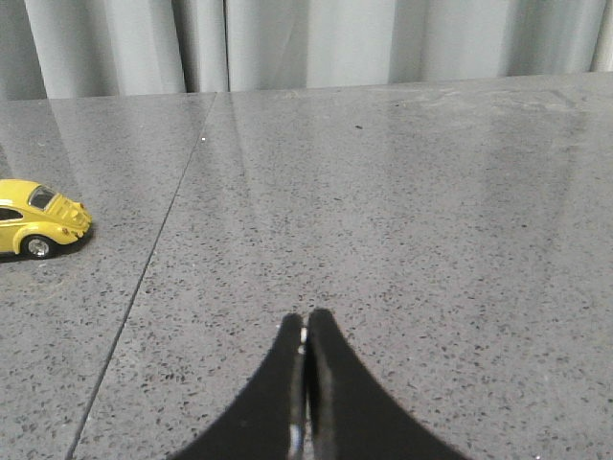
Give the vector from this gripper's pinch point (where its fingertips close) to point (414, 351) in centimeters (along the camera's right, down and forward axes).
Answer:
(4.7, 2.7, 9.6)

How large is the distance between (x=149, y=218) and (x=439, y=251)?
19.8 cm

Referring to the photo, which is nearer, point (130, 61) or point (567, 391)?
point (567, 391)

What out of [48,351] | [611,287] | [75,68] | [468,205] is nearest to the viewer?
[48,351]

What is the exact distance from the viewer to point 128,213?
1.128 ft

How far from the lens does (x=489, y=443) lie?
0.565ft

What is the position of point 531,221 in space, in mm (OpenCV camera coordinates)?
(150, 2, 312)

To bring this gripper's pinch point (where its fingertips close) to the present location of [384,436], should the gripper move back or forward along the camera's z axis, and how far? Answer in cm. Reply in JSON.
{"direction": "back", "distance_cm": 5.2}

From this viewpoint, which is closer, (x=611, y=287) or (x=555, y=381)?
(x=555, y=381)

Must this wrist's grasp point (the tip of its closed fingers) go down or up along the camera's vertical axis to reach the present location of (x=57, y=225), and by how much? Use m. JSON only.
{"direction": "up", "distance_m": 0.028}

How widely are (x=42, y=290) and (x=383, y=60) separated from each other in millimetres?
537

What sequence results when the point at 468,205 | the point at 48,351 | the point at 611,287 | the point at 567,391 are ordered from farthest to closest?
1. the point at 468,205
2. the point at 611,287
3. the point at 48,351
4. the point at 567,391

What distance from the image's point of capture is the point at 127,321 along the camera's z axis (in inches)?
9.34

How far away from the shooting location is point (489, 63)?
2.208 feet

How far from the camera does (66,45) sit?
0.635 m

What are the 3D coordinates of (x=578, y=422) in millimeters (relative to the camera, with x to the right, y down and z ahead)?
(103, 76, 178)

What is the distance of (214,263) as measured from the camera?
281 mm

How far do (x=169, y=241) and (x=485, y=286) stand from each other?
193mm

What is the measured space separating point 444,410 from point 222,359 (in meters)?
0.096

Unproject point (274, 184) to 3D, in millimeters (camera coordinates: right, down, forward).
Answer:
(-24, -28, 380)

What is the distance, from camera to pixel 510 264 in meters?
0.271

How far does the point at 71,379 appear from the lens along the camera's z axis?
0.206m

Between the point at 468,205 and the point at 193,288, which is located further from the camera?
the point at 468,205

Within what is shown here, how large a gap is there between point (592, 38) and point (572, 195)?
45.2cm

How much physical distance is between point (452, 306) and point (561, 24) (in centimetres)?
59.8

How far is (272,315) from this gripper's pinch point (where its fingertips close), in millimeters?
123

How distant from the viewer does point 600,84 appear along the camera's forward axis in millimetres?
627
